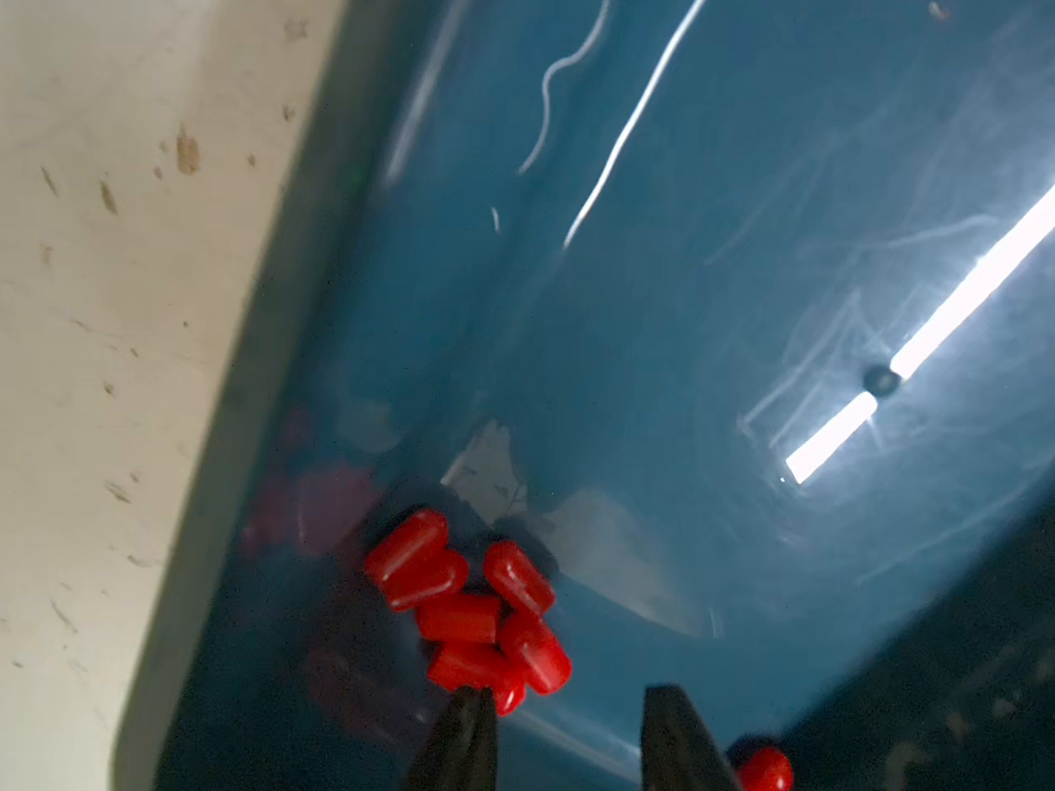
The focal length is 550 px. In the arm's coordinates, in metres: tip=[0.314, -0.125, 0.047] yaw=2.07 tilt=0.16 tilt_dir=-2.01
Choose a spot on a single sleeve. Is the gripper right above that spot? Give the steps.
Single sleeve: at (765, 775)
Going straight down, the gripper lands at: (582, 580)
Offset right in the image ≈ 0.046 m
Offset up in the image ≈ -0.048 m
Image right, in the arm's axes = (cos(yaw), sin(yaw)) = (cos(2.07), sin(2.07)) = (-0.479, 0.878)
Image up, in the arm's axes = (-sin(yaw), cos(yaw)) = (-0.878, -0.479)
Move = offset right × image right + offset up × image up = 0.046 × (-0.479, 0.878) + (-0.048) × (-0.878, -0.479) = (0.020, 0.063) m
Goal = tip + move = (0.314, -0.125) + (0.020, 0.063) = (0.334, -0.062) m
Distance to move = √(0.020² + 0.063²) = 0.066 m
Lined up (within 0.02 m)? 0.066 ≥ 0.02, so no
